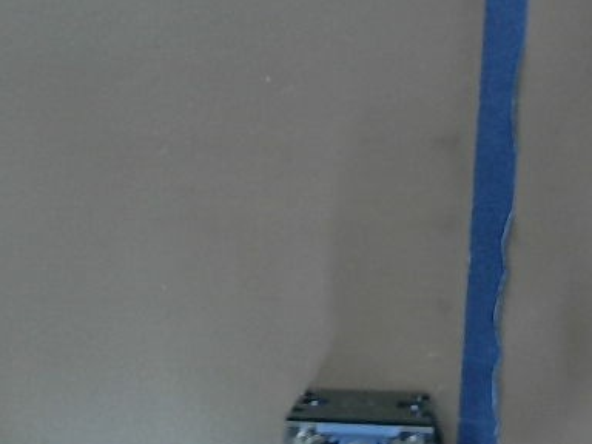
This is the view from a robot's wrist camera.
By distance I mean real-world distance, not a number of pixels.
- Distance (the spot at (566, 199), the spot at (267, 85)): 78 mm
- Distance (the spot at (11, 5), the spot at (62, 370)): 96 mm
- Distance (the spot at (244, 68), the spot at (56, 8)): 51 mm
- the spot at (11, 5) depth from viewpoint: 189 mm
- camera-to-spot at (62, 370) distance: 190 mm
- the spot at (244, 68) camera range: 181 mm
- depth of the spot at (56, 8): 188 mm
